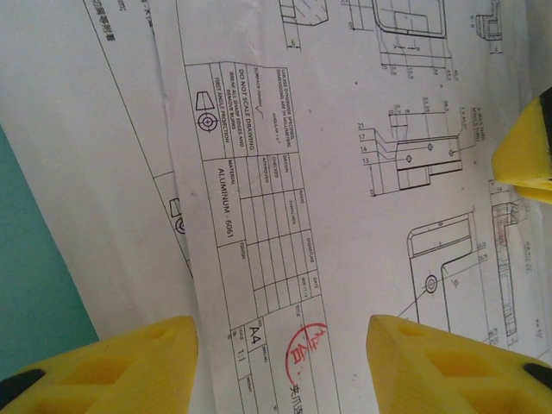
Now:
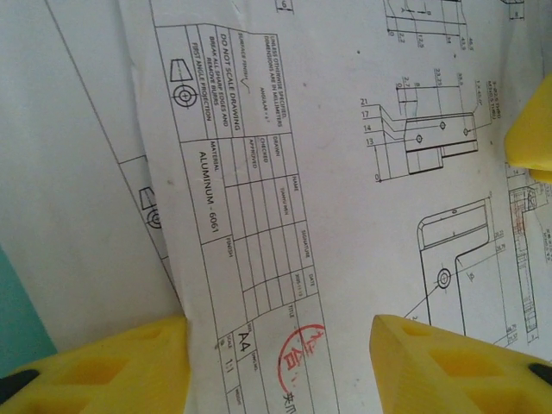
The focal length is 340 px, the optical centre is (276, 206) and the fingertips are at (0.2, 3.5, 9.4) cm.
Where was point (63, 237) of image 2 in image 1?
[106, 239]
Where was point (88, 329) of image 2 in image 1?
[125, 321]
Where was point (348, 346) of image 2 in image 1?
[347, 344]
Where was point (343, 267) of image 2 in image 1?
[343, 272]
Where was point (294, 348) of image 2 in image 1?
[300, 344]
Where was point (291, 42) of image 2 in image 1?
[298, 75]
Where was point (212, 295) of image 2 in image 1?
[226, 292]
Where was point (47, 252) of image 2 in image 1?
[93, 252]
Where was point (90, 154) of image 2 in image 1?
[130, 170]
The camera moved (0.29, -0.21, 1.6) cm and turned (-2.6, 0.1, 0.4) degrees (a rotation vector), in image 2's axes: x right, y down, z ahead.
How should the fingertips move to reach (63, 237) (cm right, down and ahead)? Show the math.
Match in image 1: (106, 239)
Lens distortion: small
With the camera's turn undone = (106, 239) rotated by (2.6, -0.1, -0.4) degrees = (106, 225)
Disparity in x = 106 - 63 = 43 px
Pixels from centre = 106 - 276 = -170 px
Depth = (focal length * move right - pixels from centre * move ahead) / disparity = (340 * 0.29 - (-170) * 1.6) / 43 = (98.6 - (-272)) / 43 = 370.6 / 43 = 8.6 cm
Right of the camera = (x - centre x) * depth / focal length = (63 - 276) * 8.6 / 340 = -5.4 cm
Down from the camera = (y - centre y) * depth / focal length = (237 - 206) * 8.6 / 340 = 0.8 cm
From the fingertips = (right, down, depth) - fingertips = (-5.4, 0.8, 8.6) - (0.2, 3.5, 9.4) = (-5.6, -2.7, -0.8) cm
Between the fingers? no
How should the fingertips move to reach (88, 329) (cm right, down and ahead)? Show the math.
Match in image 1: (125, 321)
Lens distortion: small
With the camera's turn undone = (125, 321) rotated by (2.6, -0.1, -0.4) degrees = (127, 305)
Disparity in x = 127 - 88 = 39 px
Pixels from centre = 127 - 276 = -149 px
Depth = (focal length * move right - pixels from centre * move ahead) / disparity = (340 * 0.29 - (-149) * 1.6) / 39 = (98.6 - (-238.4)) / 39 = 337 / 39 = 8.6 cm
Right of the camera = (x - centre x) * depth / focal length = (88 - 276) * 8.6 / 340 = -4.8 cm
Down from the camera = (y - centre y) * depth / focal length = (329 - 206) * 8.6 / 340 = 3.1 cm
From the fingertips = (right, down, depth) - fingertips = (-4.8, 3.1, 8.6) - (0.2, 3.5, 9.4) = (-5.0, -0.4, -0.8) cm
Between the fingers? maybe
